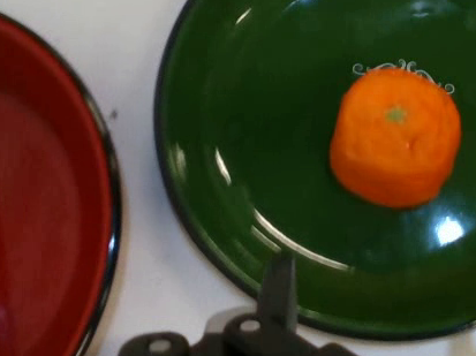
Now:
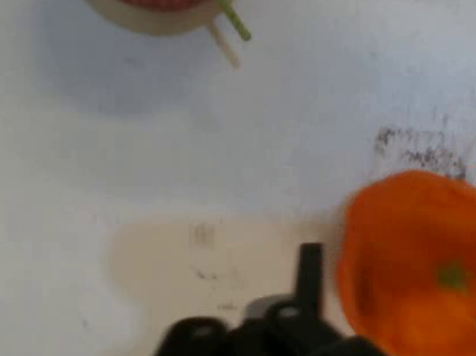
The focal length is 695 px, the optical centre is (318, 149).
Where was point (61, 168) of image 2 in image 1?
out of view
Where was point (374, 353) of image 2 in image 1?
on the gripper
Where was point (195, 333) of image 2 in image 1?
on the gripper
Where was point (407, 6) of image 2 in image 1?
out of view
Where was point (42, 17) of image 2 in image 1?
out of view
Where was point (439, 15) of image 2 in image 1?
out of view
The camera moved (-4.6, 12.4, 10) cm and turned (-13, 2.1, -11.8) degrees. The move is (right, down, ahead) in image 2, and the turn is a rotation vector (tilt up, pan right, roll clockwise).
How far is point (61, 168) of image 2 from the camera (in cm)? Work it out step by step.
Match in image 1: out of view, so can't triangulate
Estimated depth: about 24.4 cm
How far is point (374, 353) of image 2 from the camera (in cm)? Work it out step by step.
Match in image 1: it moves with the camera, so can't triangulate
Estimated depth: about 11.1 cm
